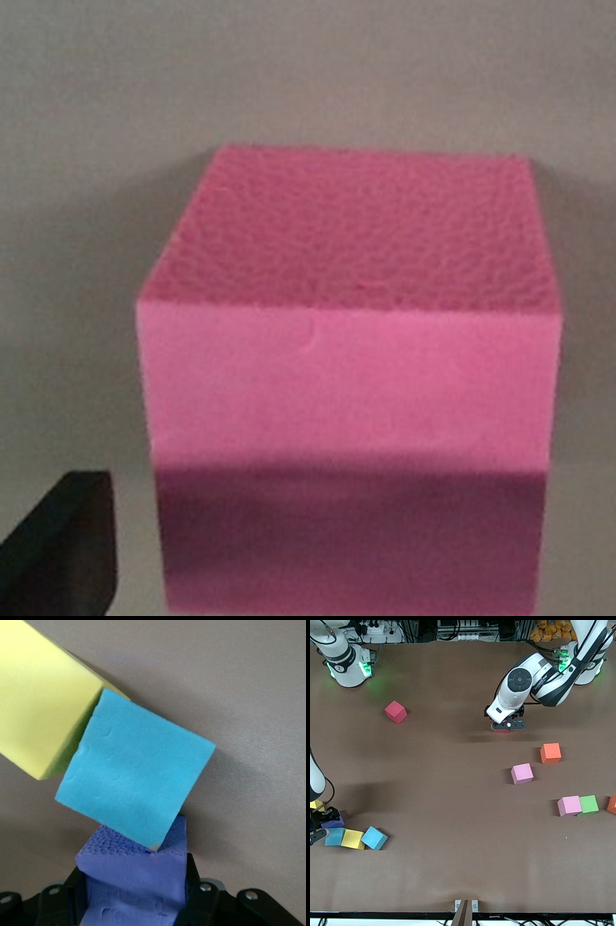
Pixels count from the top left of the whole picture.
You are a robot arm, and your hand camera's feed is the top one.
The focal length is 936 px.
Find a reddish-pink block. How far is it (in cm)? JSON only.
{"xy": [352, 355], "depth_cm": 12.6}
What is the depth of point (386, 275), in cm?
13.3
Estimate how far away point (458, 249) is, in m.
0.143
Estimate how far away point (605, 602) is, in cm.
22.5
